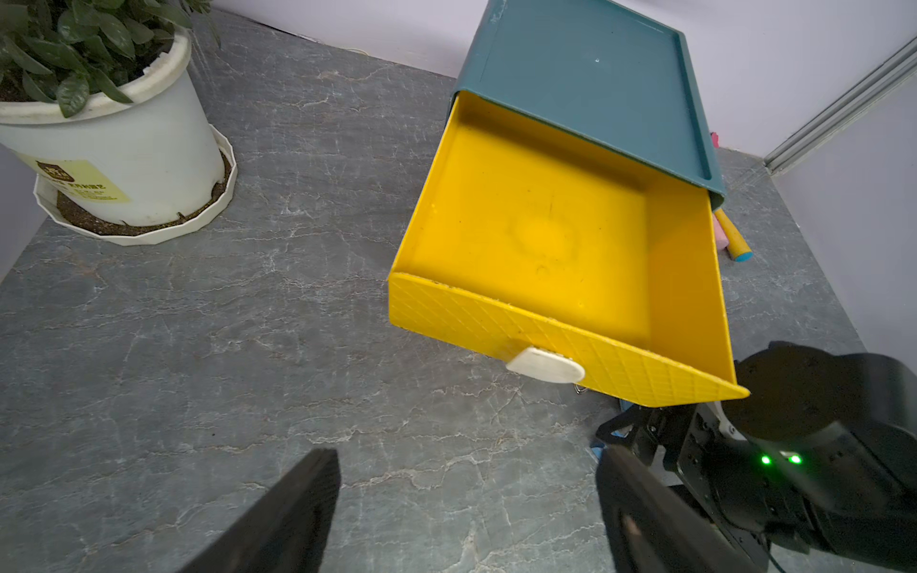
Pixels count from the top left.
Q1. How far away does the open yellow drawer @ [496, 316] sit from the point where this was shot? In metres, please.
A1. 0.15 m

